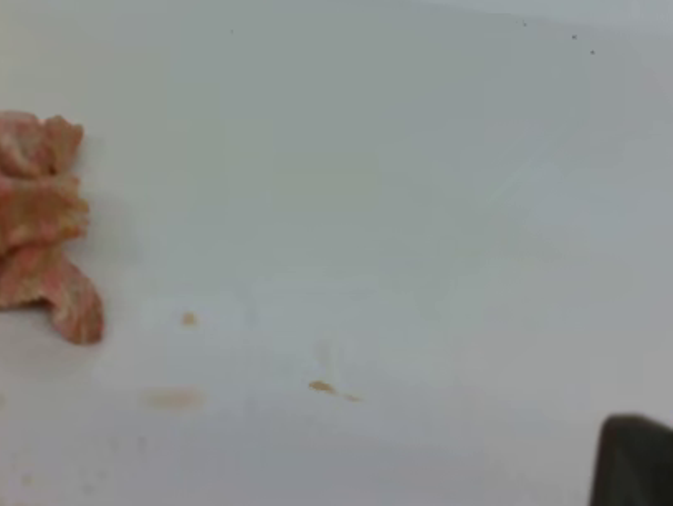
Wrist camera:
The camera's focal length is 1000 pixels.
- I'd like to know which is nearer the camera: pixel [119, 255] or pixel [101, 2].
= pixel [119, 255]
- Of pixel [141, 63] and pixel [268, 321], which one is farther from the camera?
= pixel [141, 63]
